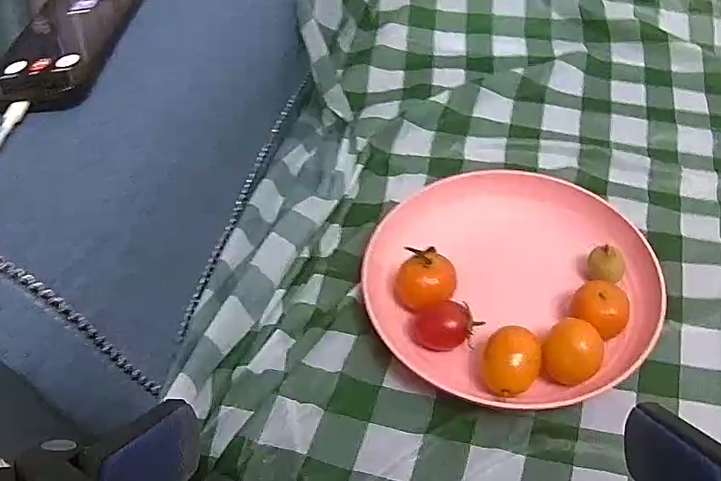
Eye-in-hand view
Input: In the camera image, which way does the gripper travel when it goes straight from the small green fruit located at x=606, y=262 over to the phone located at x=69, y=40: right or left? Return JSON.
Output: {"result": "left"}
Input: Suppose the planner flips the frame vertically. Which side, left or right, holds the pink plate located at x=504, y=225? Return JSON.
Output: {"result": "right"}
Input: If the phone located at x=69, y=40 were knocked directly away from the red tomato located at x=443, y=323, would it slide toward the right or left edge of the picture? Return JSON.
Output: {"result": "left"}
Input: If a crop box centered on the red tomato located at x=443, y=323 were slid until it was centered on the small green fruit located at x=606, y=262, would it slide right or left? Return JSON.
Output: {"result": "right"}
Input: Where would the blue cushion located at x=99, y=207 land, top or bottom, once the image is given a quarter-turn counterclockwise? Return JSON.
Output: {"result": "bottom"}
